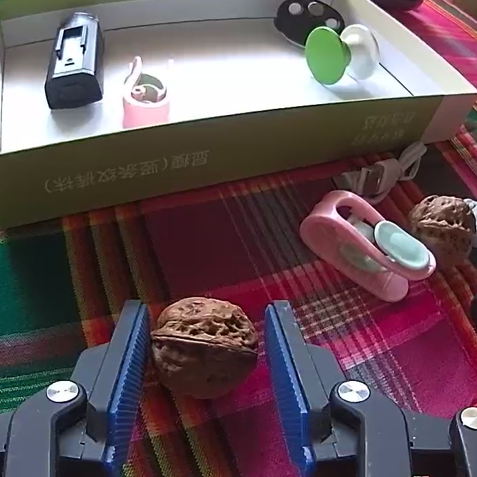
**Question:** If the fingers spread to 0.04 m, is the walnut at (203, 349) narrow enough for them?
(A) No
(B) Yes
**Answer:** B

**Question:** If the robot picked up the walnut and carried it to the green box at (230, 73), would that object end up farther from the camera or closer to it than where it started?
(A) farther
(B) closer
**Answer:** A

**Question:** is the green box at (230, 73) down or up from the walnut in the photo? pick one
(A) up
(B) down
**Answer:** A

